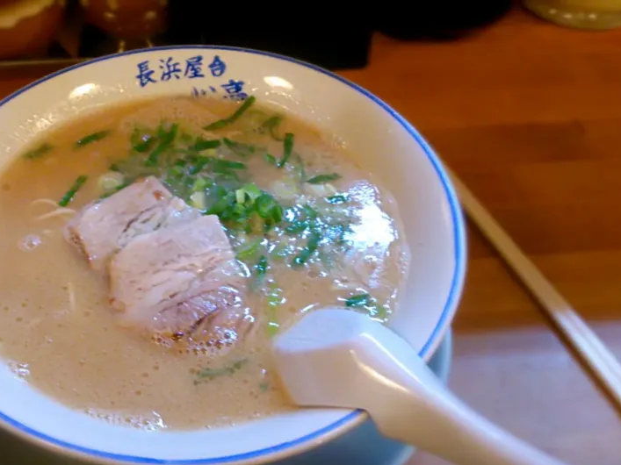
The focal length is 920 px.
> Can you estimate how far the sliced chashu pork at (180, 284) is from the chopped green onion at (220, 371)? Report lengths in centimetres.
4.1
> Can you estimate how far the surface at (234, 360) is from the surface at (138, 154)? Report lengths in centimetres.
12.5
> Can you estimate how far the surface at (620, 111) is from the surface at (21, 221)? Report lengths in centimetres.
31.5
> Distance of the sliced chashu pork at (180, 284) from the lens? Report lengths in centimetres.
35.4
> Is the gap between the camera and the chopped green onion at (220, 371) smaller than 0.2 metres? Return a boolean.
false
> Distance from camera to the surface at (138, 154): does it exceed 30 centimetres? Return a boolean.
true
